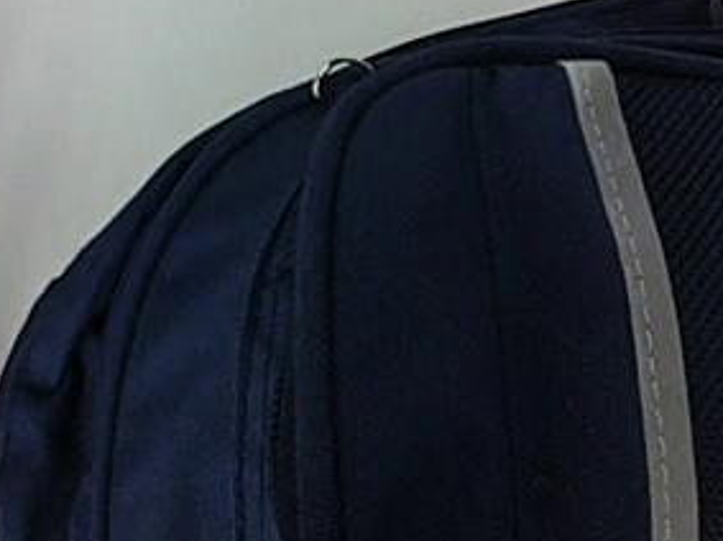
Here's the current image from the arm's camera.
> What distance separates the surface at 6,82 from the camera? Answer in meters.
0.409 meters
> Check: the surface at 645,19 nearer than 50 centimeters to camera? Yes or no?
Yes
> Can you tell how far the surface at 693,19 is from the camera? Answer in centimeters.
23.0 centimeters
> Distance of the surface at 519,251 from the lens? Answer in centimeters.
14.8 centimeters
